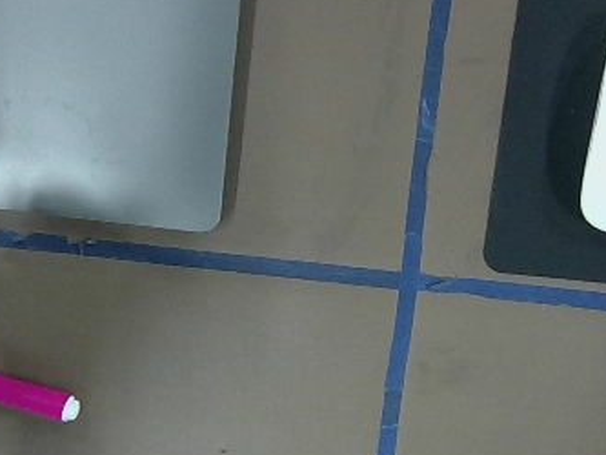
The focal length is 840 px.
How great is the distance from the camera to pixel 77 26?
0.459m

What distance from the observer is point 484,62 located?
45.2 centimetres

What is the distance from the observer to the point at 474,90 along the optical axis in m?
0.453

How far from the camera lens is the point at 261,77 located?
1.506ft

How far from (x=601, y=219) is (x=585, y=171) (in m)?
0.027

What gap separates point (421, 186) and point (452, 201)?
0.061 ft

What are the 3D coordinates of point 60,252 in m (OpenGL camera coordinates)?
(-0.135, -0.014, -0.475)

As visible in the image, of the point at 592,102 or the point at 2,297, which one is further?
the point at 2,297

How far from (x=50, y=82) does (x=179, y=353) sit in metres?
0.162

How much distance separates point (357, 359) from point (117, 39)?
21.6 cm

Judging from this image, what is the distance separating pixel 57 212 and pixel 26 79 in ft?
0.235

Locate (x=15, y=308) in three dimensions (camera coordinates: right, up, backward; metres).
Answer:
(-0.162, -0.046, -0.480)

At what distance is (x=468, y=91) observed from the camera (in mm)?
453

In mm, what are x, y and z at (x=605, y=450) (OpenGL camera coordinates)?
(172, -127, -465)

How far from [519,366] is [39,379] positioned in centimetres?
27.4

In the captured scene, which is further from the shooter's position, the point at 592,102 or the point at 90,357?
the point at 90,357

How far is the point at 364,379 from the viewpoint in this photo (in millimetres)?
470

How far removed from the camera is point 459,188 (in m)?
0.458

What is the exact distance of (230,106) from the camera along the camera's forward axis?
17.96 inches

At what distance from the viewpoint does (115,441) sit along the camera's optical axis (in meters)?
0.483
